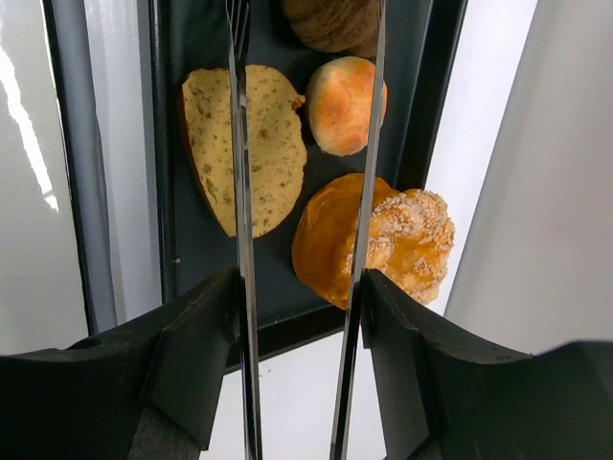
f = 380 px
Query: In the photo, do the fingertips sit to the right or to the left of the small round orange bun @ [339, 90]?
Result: left
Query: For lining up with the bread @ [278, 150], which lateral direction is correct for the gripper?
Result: left
